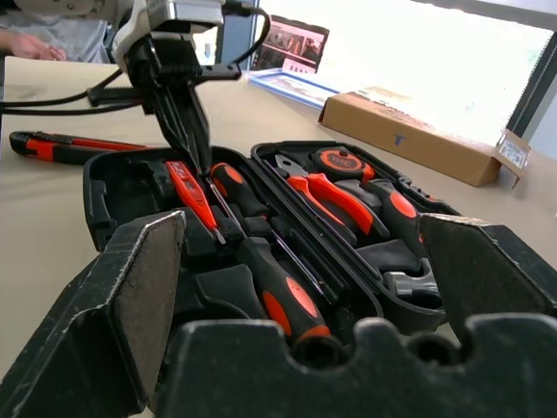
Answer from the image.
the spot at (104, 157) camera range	11.7 inches.
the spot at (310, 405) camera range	1.7 inches.
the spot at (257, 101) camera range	25.6 inches.
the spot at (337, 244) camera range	10.5 inches.
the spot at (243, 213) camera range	11.6 inches.
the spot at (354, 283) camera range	9.3 inches.
